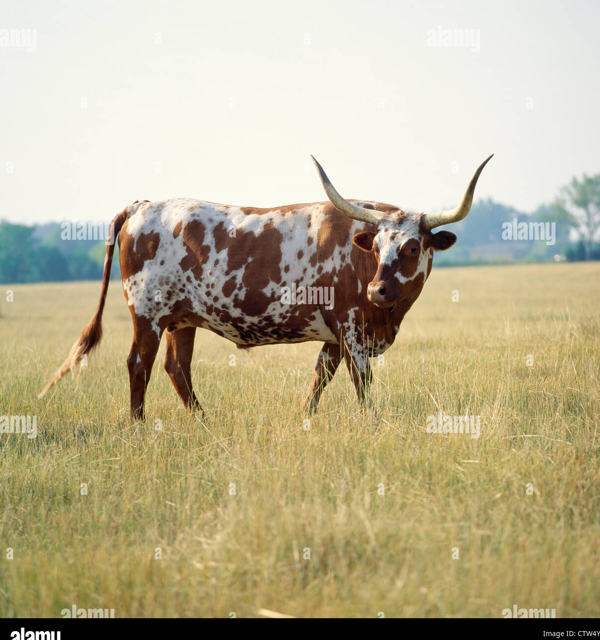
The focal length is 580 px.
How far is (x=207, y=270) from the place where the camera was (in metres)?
5.68

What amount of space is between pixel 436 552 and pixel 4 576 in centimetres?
223

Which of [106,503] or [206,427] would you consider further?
[206,427]

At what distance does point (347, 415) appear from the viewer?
16.5 ft

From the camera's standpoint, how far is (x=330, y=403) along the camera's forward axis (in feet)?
18.7

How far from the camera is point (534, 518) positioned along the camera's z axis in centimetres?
328

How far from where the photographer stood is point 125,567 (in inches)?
116

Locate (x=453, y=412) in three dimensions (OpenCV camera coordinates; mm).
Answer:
(1408, 850, 5323)

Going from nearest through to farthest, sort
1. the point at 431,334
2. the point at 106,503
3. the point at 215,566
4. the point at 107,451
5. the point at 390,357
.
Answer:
the point at 215,566, the point at 106,503, the point at 107,451, the point at 390,357, the point at 431,334

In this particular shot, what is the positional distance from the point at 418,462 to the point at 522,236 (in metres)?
7.99

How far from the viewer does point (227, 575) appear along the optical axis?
2813 millimetres

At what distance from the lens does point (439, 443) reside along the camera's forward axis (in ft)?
14.5

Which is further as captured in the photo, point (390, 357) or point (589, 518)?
point (390, 357)

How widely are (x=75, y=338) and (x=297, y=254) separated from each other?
10.6m

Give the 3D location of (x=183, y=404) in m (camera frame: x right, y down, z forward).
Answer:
(-1.22, 0.88, 6.12)

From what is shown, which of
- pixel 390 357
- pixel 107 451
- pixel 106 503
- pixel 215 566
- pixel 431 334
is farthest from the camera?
pixel 431 334

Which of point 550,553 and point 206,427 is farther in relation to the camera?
point 206,427

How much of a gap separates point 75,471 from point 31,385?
2.97m

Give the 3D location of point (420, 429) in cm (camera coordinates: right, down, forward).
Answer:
(99, 90, 475)

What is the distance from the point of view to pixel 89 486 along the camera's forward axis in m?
4.13

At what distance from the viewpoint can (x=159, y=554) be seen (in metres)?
3.09

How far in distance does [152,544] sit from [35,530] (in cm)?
90

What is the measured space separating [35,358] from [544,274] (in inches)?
1248
